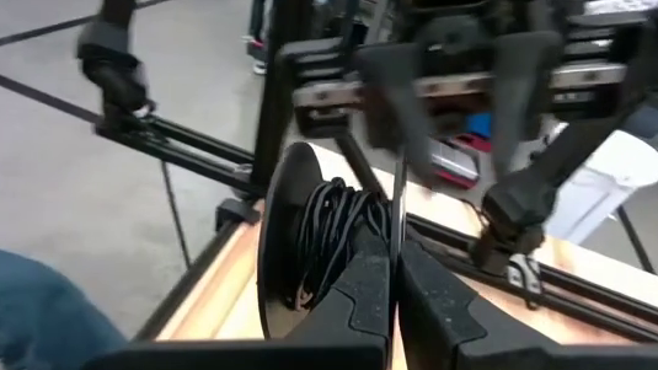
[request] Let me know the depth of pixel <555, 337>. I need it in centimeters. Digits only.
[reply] 53.3
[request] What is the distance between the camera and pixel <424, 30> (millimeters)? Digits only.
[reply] 203
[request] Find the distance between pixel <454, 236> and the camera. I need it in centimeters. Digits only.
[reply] 61.6
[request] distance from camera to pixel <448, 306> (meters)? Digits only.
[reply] 0.068
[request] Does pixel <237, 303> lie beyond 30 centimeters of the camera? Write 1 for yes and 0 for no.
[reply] 1
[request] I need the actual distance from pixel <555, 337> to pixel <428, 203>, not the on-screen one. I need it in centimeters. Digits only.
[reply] 28.3
